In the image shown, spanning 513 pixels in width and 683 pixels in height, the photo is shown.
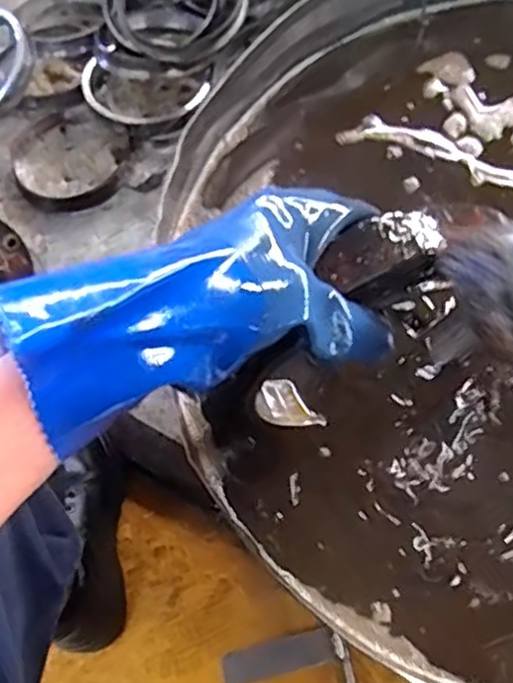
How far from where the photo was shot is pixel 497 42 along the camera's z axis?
0.605 m

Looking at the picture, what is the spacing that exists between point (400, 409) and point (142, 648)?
1.527 feet

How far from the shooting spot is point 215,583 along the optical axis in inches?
31.37

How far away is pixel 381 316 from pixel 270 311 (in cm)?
7.6

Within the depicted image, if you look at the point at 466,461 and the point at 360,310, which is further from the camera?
the point at 466,461

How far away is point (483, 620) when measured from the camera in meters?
0.451

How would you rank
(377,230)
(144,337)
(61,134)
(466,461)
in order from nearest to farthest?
(144,337) → (377,230) → (466,461) → (61,134)

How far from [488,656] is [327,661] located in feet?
1.146

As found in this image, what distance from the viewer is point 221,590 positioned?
2.606 feet

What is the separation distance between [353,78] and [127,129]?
39.7cm

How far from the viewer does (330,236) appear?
367mm

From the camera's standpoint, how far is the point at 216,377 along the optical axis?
354 millimetres

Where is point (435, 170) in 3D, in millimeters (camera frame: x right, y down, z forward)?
(144, -138, 564)

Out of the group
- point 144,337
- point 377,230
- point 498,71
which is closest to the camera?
point 144,337

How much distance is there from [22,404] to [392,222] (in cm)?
20.4

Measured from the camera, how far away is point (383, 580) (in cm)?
46.3

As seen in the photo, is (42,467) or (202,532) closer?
(42,467)

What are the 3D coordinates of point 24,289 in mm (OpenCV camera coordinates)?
(-98, -22, 295)

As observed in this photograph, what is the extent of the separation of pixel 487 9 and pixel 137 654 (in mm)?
741

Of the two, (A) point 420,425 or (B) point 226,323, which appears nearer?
(B) point 226,323

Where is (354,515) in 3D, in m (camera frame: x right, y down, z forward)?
(0.067, 0.118, 0.482)

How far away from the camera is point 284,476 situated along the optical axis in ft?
1.615

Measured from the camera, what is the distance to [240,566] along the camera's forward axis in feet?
2.626
